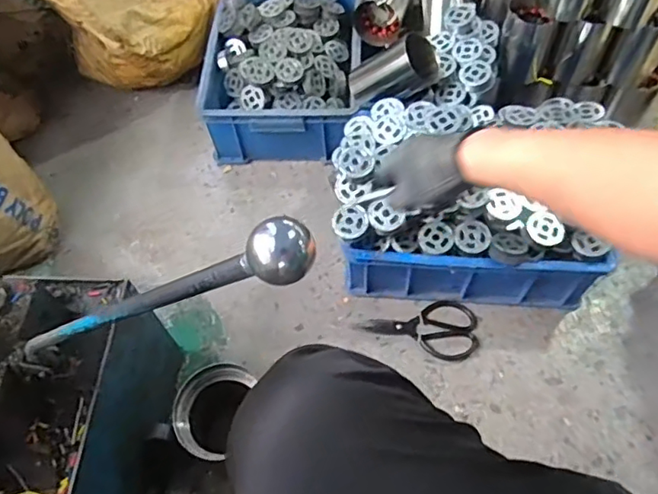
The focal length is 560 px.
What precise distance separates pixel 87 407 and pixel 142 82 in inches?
29.82

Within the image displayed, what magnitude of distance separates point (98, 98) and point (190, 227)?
0.433m

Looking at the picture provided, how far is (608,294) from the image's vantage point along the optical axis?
96.6cm

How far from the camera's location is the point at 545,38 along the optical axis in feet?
3.221

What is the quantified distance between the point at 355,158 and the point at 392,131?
0.083 m

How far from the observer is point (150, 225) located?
3.620 ft

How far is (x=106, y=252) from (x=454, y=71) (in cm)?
72.3

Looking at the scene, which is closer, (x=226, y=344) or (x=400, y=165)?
(x=400, y=165)

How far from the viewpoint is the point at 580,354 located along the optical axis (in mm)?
915

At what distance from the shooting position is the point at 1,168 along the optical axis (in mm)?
954

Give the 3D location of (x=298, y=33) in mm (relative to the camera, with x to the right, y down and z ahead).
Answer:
(-61, -423, 1096)

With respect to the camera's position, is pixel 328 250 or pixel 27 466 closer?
pixel 27 466

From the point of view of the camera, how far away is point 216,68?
1.101 m

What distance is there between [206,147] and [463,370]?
68.2 cm

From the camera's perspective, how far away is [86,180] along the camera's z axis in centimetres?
115.9

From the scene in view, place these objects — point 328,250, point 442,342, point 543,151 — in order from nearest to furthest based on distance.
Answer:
point 543,151 < point 442,342 < point 328,250

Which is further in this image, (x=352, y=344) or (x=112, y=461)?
(x=352, y=344)

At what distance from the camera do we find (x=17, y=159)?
1.004 metres

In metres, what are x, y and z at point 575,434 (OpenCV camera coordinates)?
(0.367, 0.279, 0.846)

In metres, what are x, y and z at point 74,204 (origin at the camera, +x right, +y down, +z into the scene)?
(-0.517, -0.087, 1.127)

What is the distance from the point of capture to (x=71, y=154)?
1191mm

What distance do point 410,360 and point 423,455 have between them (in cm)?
54.6

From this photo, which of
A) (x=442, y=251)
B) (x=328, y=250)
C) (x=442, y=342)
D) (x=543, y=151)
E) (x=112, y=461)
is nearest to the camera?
(x=543, y=151)
